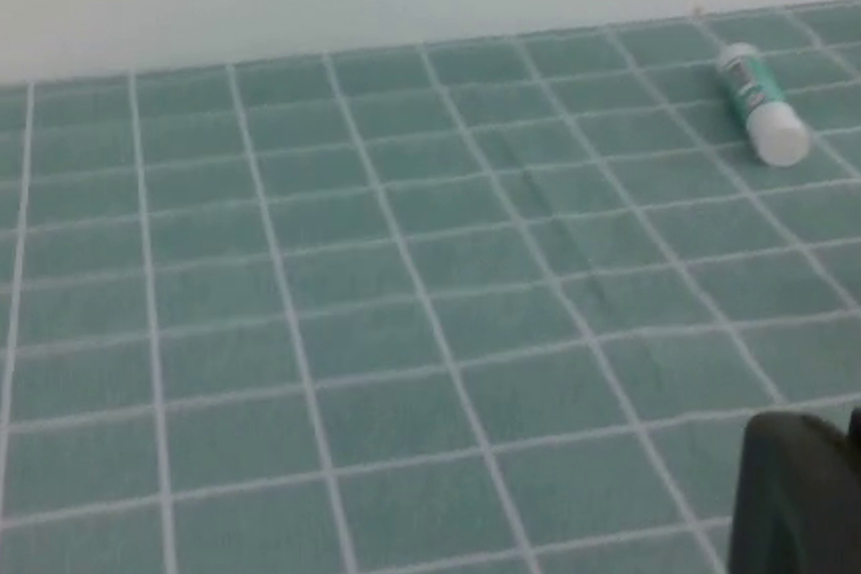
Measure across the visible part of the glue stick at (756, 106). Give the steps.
Actual span ≈ 2.0 cm
Opposite edges: (739, 116), (782, 93)
Span in the image = √((782 − 739)² + (116 − 93)²) = 49 px
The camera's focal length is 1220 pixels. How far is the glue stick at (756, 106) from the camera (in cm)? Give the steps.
Depth = focal length × actual span ÷ span in the image = 1220 × 2.0 ÷ 49 = 49.8 cm
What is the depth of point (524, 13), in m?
0.655
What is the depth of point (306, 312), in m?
0.448
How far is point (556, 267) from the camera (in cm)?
46.7
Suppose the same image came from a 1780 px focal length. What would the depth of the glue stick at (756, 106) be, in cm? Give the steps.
Depth = focal length × actual span ÷ span in the image = 1780 × 2.0 ÷ 49 = 72.7 cm
